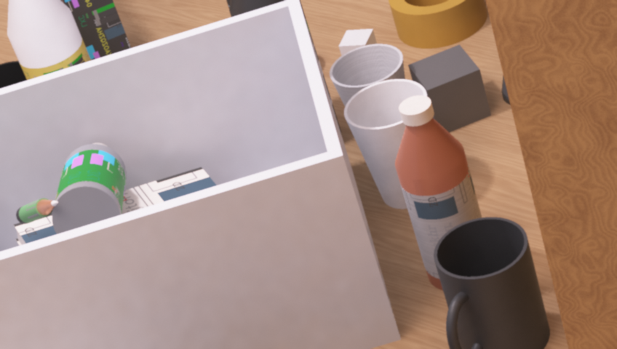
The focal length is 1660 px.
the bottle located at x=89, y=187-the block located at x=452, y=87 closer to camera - the bottle
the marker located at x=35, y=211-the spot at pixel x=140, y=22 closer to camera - the marker located at x=35, y=211
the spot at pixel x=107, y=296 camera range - 1.49 m
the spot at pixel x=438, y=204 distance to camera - 1.53 m
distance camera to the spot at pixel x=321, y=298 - 1.52 m
